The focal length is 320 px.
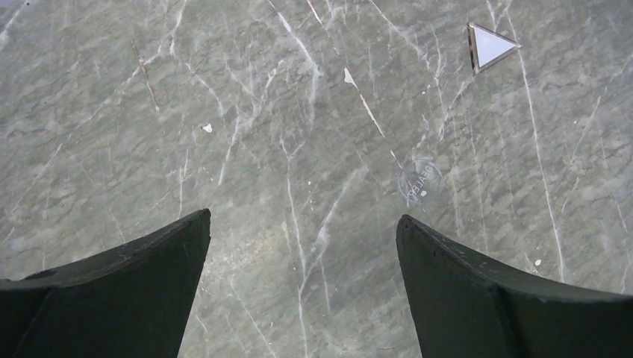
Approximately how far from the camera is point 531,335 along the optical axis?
6.0cm

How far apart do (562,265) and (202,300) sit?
39.1 centimetres

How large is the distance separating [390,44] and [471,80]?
4.22 inches

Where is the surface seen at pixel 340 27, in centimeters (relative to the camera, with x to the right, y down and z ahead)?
(3.1, -19.1, 40.1)

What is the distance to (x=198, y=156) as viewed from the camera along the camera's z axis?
0.374 meters

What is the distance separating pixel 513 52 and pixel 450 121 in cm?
12.2

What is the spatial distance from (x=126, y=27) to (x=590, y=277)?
61.6 centimetres

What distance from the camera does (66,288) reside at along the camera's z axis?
0.205 feet

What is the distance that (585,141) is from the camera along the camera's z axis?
370 mm

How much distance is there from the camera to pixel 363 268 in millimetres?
348

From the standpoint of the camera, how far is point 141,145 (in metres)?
0.377

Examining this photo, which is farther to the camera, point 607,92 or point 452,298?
point 607,92

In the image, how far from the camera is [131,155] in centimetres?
37.5

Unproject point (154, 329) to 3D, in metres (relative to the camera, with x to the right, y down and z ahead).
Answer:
(-0.049, 0.045, 0.097)

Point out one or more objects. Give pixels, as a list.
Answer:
- clear round disc [419, 180]

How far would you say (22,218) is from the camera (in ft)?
1.191

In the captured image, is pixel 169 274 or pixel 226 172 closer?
pixel 169 274

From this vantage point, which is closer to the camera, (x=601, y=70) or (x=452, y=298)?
(x=452, y=298)
